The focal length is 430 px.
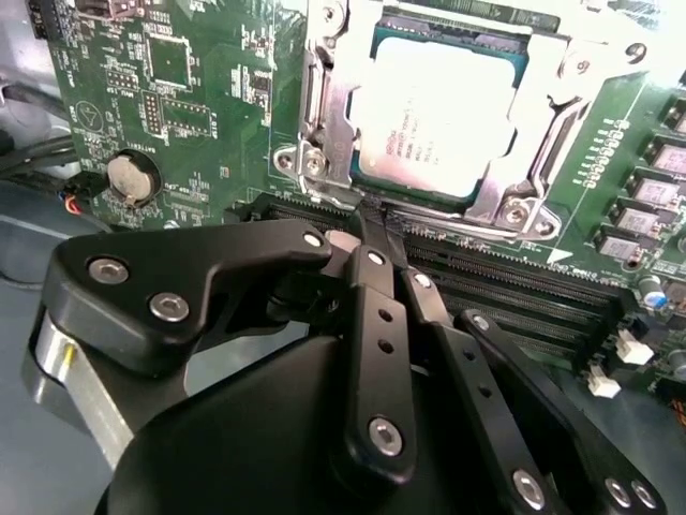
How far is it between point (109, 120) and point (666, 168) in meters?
0.192

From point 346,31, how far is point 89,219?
14.4cm

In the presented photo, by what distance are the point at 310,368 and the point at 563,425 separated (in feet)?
0.185

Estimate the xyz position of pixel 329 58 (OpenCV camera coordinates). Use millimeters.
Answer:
(-3, -59, 128)

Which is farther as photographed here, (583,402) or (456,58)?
(583,402)

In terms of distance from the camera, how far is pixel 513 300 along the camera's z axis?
0.534ft

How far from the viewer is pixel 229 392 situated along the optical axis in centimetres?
6.6

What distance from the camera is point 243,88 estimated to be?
14.5 cm

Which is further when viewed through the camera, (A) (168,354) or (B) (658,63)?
(B) (658,63)

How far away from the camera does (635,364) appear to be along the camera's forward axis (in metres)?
0.145

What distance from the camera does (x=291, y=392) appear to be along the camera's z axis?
7.1 cm

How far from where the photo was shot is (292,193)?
164 millimetres

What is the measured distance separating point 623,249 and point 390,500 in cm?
11.7

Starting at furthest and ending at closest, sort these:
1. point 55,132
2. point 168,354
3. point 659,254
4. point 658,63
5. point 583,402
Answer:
point 55,132
point 583,402
point 659,254
point 658,63
point 168,354

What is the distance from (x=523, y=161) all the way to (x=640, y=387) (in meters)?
0.117

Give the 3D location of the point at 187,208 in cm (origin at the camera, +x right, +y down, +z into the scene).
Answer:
(-6.7, -2.0, 18.3)

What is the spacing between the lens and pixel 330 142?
14.1 cm

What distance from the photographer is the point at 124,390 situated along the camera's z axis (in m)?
0.067

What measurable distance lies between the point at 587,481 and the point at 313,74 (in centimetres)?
12.2

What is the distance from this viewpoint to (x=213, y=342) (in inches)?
3.75

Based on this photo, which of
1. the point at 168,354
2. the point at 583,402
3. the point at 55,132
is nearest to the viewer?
the point at 168,354

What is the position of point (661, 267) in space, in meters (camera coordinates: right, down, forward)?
(0.108, 0.004, 0.141)

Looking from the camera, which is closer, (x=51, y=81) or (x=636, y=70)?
(x=636, y=70)
